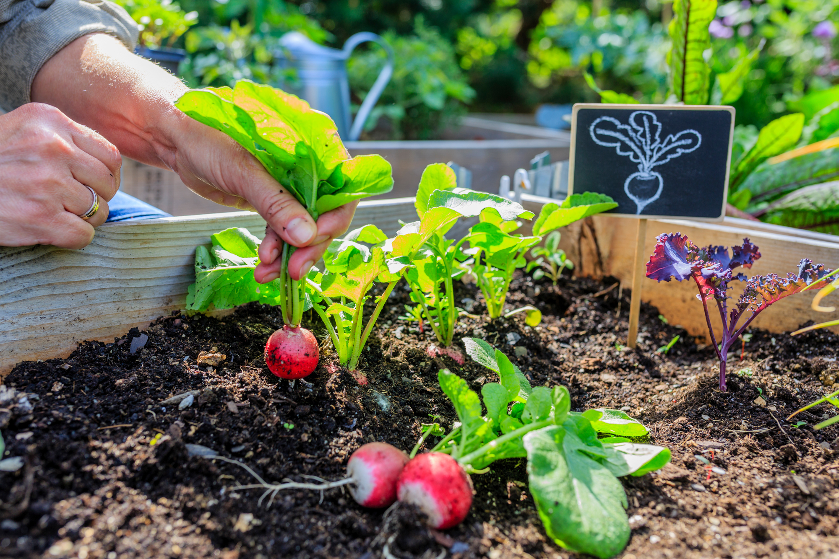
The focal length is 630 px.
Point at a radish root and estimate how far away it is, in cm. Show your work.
Position in the image: (284, 484)
Edge pixels: (207, 457), (350, 482)
Apparent size = sqrt((350 - 207)^2 + (482 - 457)^2) = 145 px
Real size: about 6.5 cm
Distance from the camera = focal length * real size / apparent size = 630 * 6.5 / 145 = 28.2 cm
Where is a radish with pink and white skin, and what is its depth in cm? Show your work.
Position in the image: (360, 477)
Edge pixels: (202, 454), (400, 472)
Apparent size = sqrt((400 - 202)^2 + (472 - 454)^2) = 199 px
Real size: about 9.0 cm
Distance from the camera = focal length * real size / apparent size = 630 * 9.0 / 199 = 28.5 cm
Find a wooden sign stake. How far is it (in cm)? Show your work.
Position in the image: (637, 285)
Edge pixels: (631, 347), (642, 219)
Apparent size = sqrt((642 - 631)^2 + (347 - 219)^2) = 128 px
Real size: about 9.3 cm
Distance from the camera = focal length * real size / apparent size = 630 * 9.3 / 128 = 45.8 cm
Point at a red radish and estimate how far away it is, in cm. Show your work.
Position in the image: (436, 488)
Edge pixels: (408, 461), (465, 517)
Apparent size = sqrt((465 - 408)^2 + (517 - 461)^2) = 80 px
Real size: about 3.4 cm
Distance from the camera = focal length * real size / apparent size = 630 * 3.4 / 80 = 26.8 cm
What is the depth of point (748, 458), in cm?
33.4
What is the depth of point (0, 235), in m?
0.320
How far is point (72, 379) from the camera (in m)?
0.329
